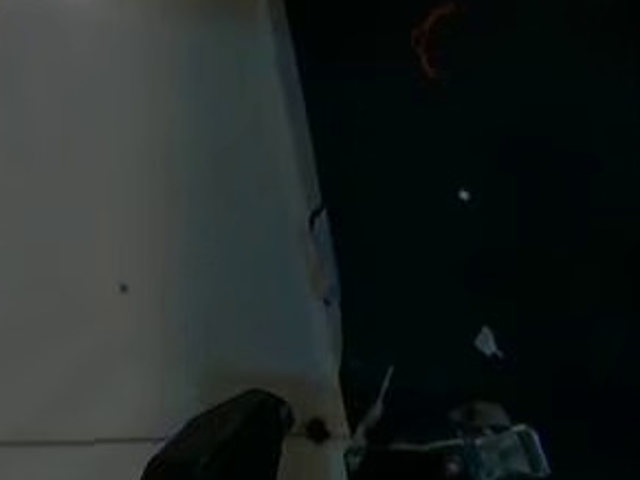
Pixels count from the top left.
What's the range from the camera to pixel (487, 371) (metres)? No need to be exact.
Approx. 0.61 metres.

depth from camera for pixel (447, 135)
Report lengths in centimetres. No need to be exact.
Approx. 59 centimetres.

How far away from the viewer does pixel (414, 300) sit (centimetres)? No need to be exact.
Approx. 62 centimetres.

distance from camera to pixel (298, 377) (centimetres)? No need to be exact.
Approx. 67 centimetres.

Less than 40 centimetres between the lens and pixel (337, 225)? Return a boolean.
False

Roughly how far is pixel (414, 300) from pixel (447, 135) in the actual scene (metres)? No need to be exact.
Approx. 0.12 metres.

